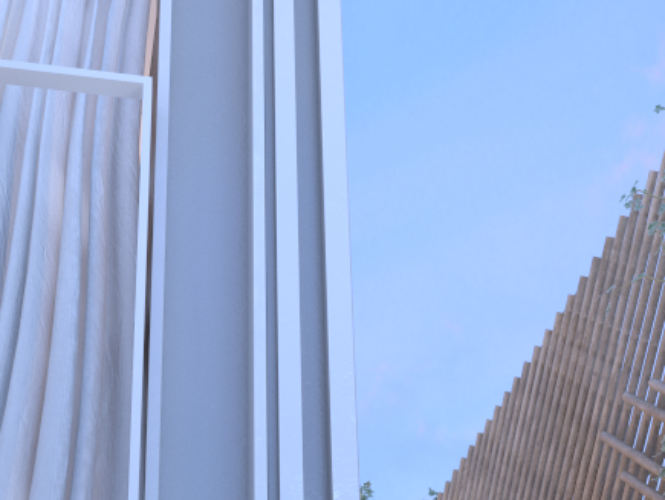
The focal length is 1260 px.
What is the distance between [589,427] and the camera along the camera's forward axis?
459 cm

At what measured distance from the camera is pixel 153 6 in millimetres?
3488

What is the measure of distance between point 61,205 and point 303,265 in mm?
262

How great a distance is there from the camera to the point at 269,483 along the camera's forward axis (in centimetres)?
95

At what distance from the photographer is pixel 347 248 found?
3.58ft

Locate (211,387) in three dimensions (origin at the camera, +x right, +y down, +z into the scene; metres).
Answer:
(-0.10, 0.11, 1.07)

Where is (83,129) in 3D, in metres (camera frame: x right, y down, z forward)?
(-0.22, -0.10, 1.26)

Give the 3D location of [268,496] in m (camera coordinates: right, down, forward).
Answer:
(-0.05, 0.18, 0.95)

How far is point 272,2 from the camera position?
1265 millimetres

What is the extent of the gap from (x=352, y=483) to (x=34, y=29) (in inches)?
24.9

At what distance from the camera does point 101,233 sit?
1210mm

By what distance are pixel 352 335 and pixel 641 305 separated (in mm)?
3520

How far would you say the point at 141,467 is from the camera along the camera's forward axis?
1090 millimetres

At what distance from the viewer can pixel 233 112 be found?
1265mm

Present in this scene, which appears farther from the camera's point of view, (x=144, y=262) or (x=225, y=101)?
(x=225, y=101)

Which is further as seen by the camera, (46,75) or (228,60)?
(228,60)

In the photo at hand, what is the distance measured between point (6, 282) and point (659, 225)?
3513mm

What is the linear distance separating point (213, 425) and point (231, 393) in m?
0.04

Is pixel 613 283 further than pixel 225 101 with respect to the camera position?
Yes

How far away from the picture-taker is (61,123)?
129 cm

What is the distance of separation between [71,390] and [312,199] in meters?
0.26

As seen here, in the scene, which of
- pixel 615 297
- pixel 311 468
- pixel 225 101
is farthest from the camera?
pixel 615 297

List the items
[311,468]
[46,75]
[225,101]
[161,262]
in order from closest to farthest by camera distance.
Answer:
[311,468]
[161,262]
[46,75]
[225,101]
